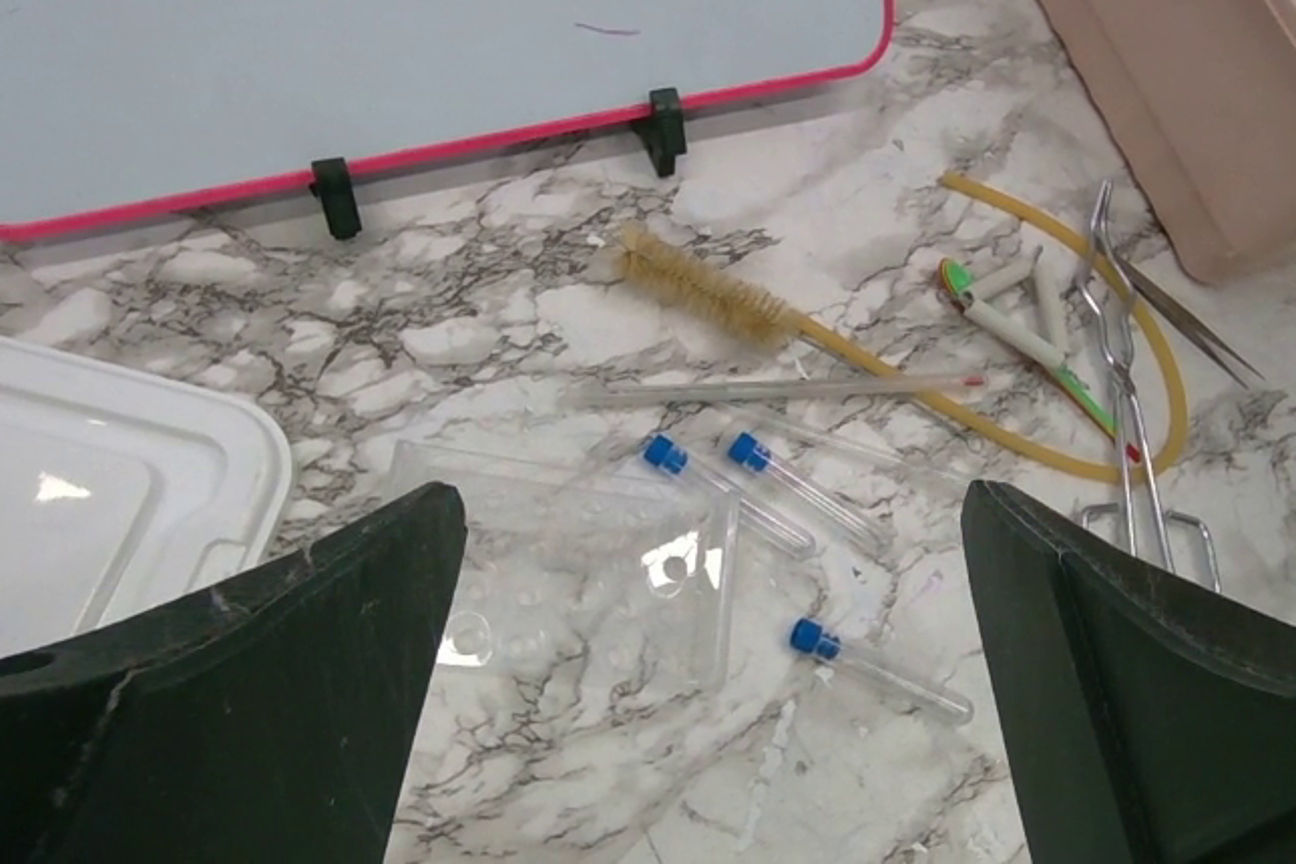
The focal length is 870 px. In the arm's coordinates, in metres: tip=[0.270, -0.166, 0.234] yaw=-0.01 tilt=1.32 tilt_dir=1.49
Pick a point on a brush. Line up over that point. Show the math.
Brush: pixel (714, 298)
Spot straight below the gripper: (591, 671)
Gap right in the picture ≈ 0.040 m
Gap up in the picture ≈ 0.161 m
Picture right, in the arm's axes = (cos(yaw), sin(yaw)) = (cos(-0.01), sin(-0.01)) = (1.000, -0.010)
Picture up, in the arm's axes = (-sin(yaw), cos(yaw)) = (0.010, 1.000)
Move = gap right * picture right + gap up * picture up = 0.040 * (1.000, -0.010) + 0.161 * (0.010, 1.000) = (0.042, 0.161) m
Goal = tip + move = (0.270, -0.166) + (0.042, 0.161) = (0.312, -0.005) m
Length of the move = sqrt(0.042^2 + 0.161^2) = 0.166 m
Lined up already (within 0.02 m)? 0.166 >= 0.02, so no
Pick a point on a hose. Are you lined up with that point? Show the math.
Hose: pixel (1168, 372)
Spot straight below the gripper: (591, 671)
Gap right in the picture ≈ 0.298 m
Gap up in the picture ≈ 0.164 m
Picture right, in the arm's axes = (cos(yaw), sin(yaw)) = (cos(-0.01), sin(-0.01)) = (1.000, -0.010)
Picture up, in the arm's axes = (-sin(yaw), cos(yaw)) = (0.010, 1.000)
Move = gap right * picture right + gap up * picture up = 0.298 * (1.000, -0.010) + 0.164 * (0.010, 1.000) = (0.300, 0.161) m
Goal = tip + move = (0.270, -0.166) + (0.300, 0.161) = (0.570, -0.005) m
Length of the move = sqrt(0.300^2 + 0.161^2) = 0.340 m
Lined up (within 0.02 m)? 0.340 >= 0.02, so no
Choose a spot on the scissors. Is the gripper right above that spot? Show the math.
Scissors: pixel (1130, 433)
Spot straight below the gripper: (591, 671)
Gap right in the picture ≈ 0.268 m
Gap up in the picture ≈ 0.127 m
Picture right, in the arm's axes = (cos(yaw), sin(yaw)) = (cos(-0.01), sin(-0.01)) = (1.000, -0.010)
Picture up, in the arm's axes = (-sin(yaw), cos(yaw)) = (0.010, 1.000)
Move = gap right * picture right + gap up * picture up = 0.268 * (1.000, -0.010) + 0.127 * (0.010, 1.000) = (0.269, 0.124) m
Goal = tip + move = (0.270, -0.166) + (0.269, 0.124) = (0.539, -0.042) m
Length of the move = sqrt(0.269^2 + 0.124^2) = 0.296 m
Lined up (within 0.02 m)? 0.296 >= 0.02, so no
